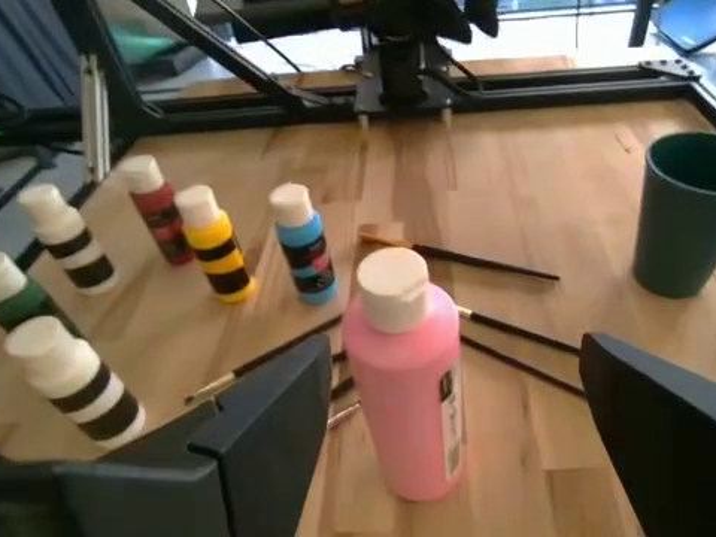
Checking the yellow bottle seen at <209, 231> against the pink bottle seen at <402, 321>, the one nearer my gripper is the pink bottle.
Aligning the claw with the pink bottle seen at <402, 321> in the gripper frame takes 0.018 m to the left and 0.028 m down.
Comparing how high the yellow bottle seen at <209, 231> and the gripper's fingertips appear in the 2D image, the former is higher.
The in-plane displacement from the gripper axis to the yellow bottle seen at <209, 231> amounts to 0.168 m to the left and 0.045 m down.
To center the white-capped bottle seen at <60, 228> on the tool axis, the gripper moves 0.295 m to the left and 0.048 m down.
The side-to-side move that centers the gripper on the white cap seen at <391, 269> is 0.022 m to the left.
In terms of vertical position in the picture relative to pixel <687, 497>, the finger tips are further up.
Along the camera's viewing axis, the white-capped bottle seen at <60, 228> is 0.377 m out.
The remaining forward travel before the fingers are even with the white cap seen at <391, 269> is 0.077 m.
